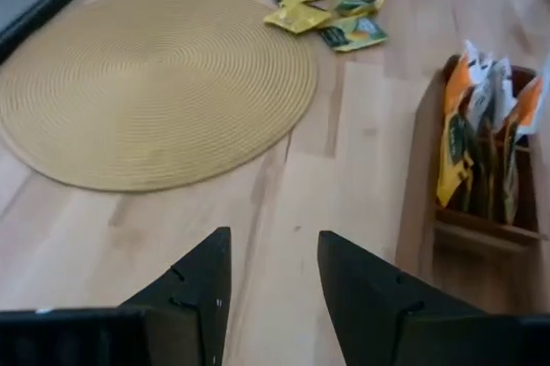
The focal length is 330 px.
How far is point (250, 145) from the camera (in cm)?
31.5
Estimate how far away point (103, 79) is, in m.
0.375
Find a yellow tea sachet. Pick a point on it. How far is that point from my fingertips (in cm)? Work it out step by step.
Where the fingertips would meet: at (280, 243), depth ≈ 11.0 cm
Yellow tea sachet: at (351, 34), depth ≈ 41.5 cm
Forward = object depth - fingertip depth = 41.5 - 11.0 = 30.5 cm
Right of the fingertips ≈ 12.0 cm
Down from the fingertips ≈ -21.2 cm
Straight-line distance = √(forward² + right² + down²) = √(30.5² + 12.0² + (-21.2)²) = 39.0 cm
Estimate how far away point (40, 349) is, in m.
0.036
